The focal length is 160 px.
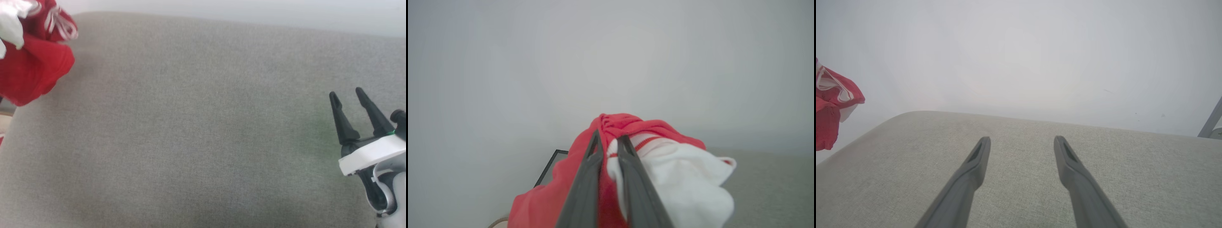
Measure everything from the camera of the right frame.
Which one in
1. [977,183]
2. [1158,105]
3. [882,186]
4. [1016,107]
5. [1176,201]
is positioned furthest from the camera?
[1016,107]

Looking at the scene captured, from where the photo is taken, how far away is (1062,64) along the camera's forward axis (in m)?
0.440

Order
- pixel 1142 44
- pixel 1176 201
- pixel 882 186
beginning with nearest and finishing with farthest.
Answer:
pixel 1176 201
pixel 882 186
pixel 1142 44

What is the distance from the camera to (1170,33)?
33.0 centimetres

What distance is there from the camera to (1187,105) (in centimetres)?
38.4

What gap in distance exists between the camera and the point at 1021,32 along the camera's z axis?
1.419 feet

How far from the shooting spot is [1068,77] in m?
0.452

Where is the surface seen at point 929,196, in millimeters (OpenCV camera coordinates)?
(-139, 129, 241)

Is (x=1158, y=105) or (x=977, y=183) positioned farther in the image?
(x=1158, y=105)

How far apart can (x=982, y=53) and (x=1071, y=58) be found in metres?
0.273

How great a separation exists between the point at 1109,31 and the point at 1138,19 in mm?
61

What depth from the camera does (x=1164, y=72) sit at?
36.8 centimetres

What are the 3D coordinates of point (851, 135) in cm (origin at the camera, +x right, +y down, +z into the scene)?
(-87.4, 11.6, 79.0)

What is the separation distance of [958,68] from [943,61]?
6.1cm

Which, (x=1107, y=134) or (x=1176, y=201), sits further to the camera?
(x=1107, y=134)

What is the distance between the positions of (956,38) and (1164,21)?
544mm

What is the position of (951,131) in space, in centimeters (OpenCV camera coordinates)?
(-16.9, 4.7, 39.2)

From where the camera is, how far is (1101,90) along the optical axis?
0.438 m

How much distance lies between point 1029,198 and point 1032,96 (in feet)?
1.154

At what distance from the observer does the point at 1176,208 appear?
0.588ft

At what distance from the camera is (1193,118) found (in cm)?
39.2

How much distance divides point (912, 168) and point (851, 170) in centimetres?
16.8

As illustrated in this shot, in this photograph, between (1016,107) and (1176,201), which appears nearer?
(1176,201)
